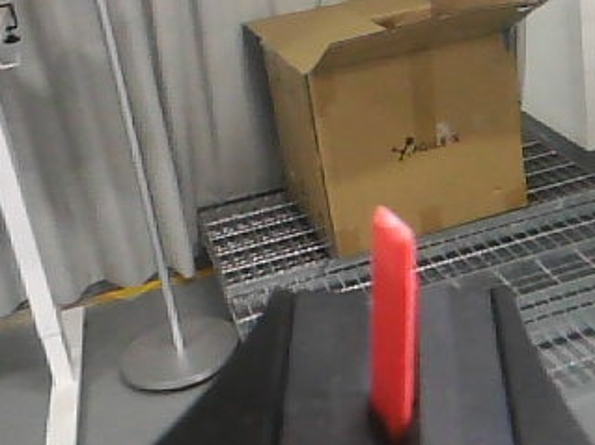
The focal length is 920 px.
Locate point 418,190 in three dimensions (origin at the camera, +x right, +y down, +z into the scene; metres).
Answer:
(0.272, -0.070, 2.060)

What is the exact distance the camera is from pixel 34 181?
7.875 feet

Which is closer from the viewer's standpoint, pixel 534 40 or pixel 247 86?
pixel 247 86

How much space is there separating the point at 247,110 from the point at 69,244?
1.907ft

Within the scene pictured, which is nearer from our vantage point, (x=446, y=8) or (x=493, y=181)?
(x=493, y=181)

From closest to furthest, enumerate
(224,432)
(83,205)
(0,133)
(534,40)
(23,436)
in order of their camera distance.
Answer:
(224,432) → (0,133) → (23,436) → (83,205) → (534,40)

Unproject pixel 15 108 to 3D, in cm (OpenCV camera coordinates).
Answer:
(-68.8, -28.4, 234.3)

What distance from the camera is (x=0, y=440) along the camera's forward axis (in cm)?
206.1

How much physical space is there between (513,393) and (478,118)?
6.542 ft

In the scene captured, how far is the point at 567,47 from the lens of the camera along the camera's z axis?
8.471 feet

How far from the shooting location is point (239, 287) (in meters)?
2.07

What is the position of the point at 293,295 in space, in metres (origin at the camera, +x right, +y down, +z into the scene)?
(0.000, 0.009, 0.117)

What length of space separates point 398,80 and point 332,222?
34.5cm

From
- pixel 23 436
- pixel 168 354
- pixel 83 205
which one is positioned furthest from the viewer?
pixel 83 205

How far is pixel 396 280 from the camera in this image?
0.09 m

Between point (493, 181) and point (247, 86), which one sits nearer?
point (493, 181)

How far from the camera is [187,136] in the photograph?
99.50 inches

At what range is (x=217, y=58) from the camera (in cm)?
248.6

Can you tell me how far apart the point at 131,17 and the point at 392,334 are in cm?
229.3

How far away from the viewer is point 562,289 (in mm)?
1969

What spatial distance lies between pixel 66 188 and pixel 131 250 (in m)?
0.23

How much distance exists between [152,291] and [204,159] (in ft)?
1.25

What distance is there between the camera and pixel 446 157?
2.05 metres
